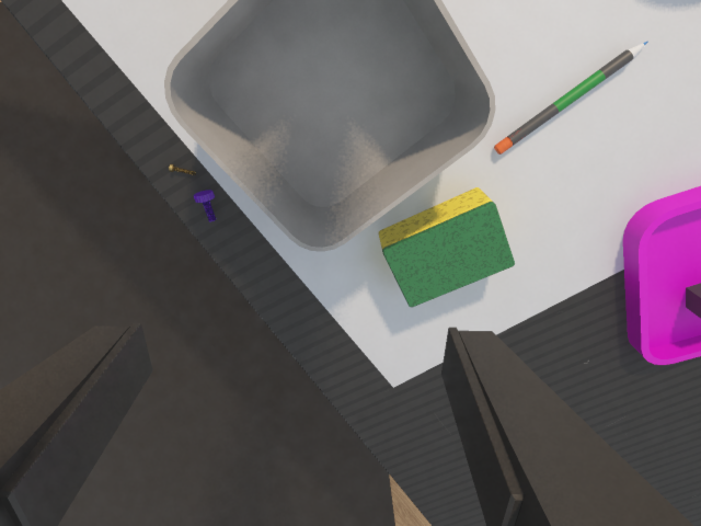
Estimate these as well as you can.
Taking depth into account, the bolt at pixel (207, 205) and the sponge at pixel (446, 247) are 18.2 cm apart.
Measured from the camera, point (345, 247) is 34.6 cm away.
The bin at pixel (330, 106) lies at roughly 29.1 cm from the camera.
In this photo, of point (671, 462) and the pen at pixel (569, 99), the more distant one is point (671, 462).
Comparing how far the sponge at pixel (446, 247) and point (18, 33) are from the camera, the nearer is the sponge at pixel (446, 247).
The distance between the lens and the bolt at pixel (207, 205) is 31.6 cm.
